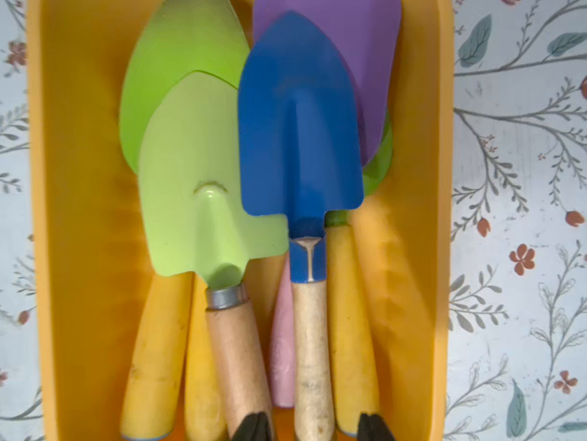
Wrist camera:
**With the shovel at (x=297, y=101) fixed, is moving the gripper to the right what it would take to align them? True or false?**
false

**Would a 20 centimetres advance along the gripper axis leave the fingertips short of the level of the shovel? True or false?**
false

